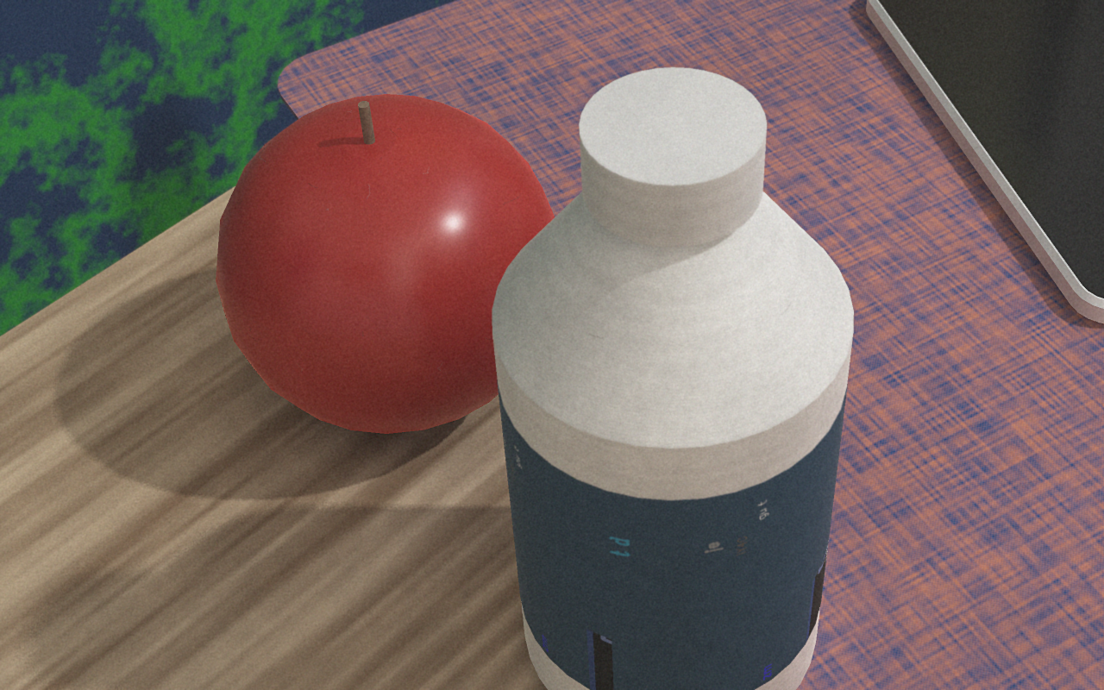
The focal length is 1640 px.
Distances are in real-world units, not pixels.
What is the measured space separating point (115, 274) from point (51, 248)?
297 mm

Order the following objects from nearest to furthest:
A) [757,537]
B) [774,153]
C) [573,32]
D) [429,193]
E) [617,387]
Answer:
[617,387] < [757,537] < [429,193] < [774,153] < [573,32]

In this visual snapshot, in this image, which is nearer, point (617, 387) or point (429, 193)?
point (617, 387)

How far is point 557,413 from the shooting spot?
27.6 centimetres

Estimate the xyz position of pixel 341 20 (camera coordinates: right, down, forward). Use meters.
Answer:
(-0.102, -0.158, 0.795)

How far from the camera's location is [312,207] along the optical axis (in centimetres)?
35.6

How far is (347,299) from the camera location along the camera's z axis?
352 mm

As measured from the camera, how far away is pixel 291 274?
1.164 feet

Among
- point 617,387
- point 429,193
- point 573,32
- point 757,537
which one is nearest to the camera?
point 617,387

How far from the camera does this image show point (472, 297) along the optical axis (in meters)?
0.36

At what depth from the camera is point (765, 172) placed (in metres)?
0.47

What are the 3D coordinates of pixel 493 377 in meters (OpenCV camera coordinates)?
(-0.013, 0.007, 0.374)

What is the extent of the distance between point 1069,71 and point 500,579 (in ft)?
0.77

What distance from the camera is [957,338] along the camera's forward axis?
416 millimetres

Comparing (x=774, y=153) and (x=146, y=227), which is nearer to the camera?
(x=774, y=153)

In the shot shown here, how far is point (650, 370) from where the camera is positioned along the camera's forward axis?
0.881 ft

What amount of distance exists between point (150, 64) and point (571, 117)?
0.30 meters

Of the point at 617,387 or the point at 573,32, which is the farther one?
the point at 573,32

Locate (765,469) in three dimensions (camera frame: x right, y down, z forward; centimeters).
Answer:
(3.6, 2.1, 28.0)

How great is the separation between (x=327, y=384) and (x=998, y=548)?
0.511ft

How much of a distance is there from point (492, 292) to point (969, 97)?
183mm

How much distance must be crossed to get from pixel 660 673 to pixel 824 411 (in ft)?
0.23

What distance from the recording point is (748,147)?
0.26 meters
